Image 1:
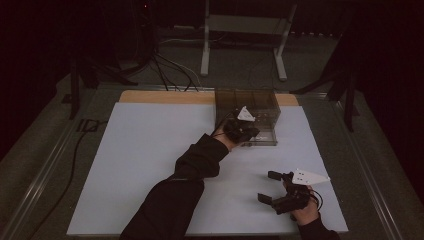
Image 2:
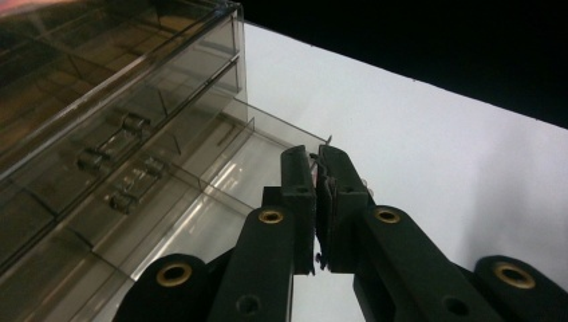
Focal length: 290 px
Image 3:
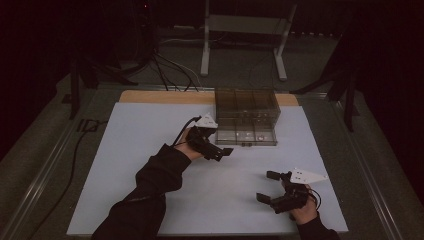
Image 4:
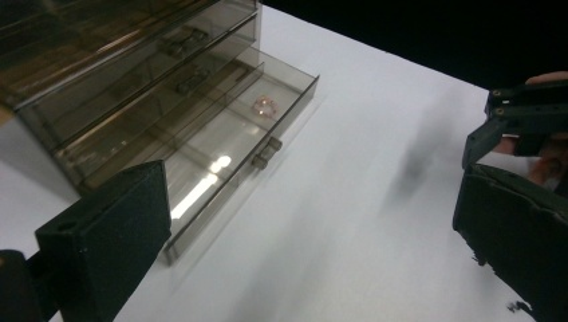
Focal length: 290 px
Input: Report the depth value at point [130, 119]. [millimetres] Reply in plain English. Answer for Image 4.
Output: I'd estimate 202mm.
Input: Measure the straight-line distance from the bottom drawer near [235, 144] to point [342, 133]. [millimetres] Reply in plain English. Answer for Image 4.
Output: The distance is about 111mm.
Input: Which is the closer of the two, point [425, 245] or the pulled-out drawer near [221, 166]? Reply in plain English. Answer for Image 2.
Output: I'd say point [425, 245].
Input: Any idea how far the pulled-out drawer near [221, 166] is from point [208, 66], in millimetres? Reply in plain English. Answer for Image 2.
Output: About 79mm, straight-line.
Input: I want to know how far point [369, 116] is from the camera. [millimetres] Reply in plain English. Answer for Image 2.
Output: Depth: 281mm.
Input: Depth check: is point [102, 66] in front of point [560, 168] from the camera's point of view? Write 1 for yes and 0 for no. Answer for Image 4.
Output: 1
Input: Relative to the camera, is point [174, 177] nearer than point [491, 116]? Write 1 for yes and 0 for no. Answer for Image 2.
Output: 1
